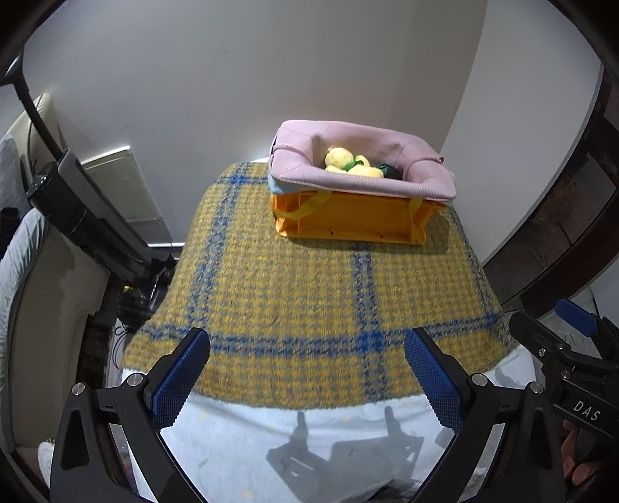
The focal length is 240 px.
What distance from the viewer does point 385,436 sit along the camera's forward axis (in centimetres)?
24.2

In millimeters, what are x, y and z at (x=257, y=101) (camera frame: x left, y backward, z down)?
(109, -442, -363)

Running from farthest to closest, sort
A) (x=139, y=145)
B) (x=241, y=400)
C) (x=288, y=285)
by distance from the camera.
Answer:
(x=139, y=145)
(x=288, y=285)
(x=241, y=400)

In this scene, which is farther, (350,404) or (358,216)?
(358,216)

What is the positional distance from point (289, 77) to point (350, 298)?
468 millimetres

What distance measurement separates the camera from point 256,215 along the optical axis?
412mm

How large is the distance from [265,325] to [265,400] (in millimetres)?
107

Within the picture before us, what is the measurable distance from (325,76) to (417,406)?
0.637m

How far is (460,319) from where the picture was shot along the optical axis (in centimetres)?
33.3

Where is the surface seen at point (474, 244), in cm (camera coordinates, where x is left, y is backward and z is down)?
(-40.5, -46.6, -4.3)

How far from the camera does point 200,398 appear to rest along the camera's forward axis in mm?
245

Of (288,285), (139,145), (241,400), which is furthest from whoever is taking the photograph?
(139,145)

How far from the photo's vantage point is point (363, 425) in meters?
0.253

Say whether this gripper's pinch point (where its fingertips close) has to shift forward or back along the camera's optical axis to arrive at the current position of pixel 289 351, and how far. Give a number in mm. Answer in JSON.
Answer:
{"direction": "forward", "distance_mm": 179}

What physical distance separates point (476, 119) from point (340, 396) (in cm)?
65.7

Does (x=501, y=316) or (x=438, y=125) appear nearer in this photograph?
(x=501, y=316)

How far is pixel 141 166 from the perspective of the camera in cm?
51.7

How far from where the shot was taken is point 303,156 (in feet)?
1.130

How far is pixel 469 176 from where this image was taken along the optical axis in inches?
20.40

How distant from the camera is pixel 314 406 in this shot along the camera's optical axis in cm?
26.8

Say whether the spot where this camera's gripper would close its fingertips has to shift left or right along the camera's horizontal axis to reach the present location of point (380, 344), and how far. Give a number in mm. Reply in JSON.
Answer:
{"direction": "right", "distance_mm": 107}

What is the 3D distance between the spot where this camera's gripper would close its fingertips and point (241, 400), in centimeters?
21.0

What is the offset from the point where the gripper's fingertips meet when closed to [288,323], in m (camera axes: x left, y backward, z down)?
(0.024, -0.202, 0.053)

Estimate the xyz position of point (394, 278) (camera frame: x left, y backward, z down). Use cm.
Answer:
(-14.7, -37.8, 2.6)

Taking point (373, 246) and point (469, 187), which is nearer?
point (373, 246)

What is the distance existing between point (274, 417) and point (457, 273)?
1.290 ft

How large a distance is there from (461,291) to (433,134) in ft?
1.464
